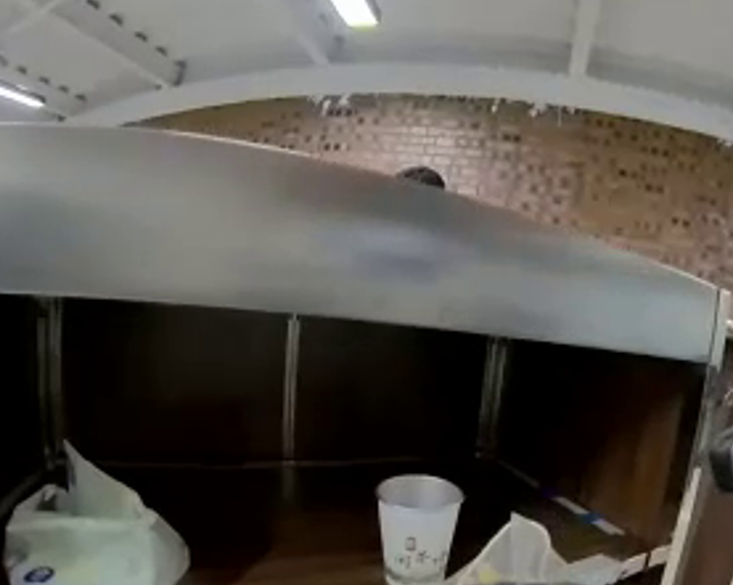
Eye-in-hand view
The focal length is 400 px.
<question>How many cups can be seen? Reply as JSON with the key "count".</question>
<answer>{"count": 1}</answer>
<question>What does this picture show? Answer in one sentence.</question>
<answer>It shows a dark shelf compartment with a white cup and some pale, crumpled packaging in it, below a grey metallic panel.</answer>
<question>How far from the camera would you say point [596, 117] is? Tell me briefly.</question>
<answer>Estimated at 215 cm.</answer>
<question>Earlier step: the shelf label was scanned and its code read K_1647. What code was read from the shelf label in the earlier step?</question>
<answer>The shelf label code was K_1647.</answer>
<question>Give me the range from the camera to the paper cup located at [419, 533]. Tell me briefly.</question>
<answer>I'd say 28 cm.</answer>
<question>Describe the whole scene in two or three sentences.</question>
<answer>A low view looks into a dark brown shelf compartment holding a white cup with dark markings and pale plastic or paper packaging on either side of it. A wide grey panel runs across the top of the compartment. Behind it are a brick wall and a white ceiling with lights.</answer>
<question>Check: point [633, 194] nearer than 93 cm to camera? Answer yes or no.</question>
<answer>no</answer>
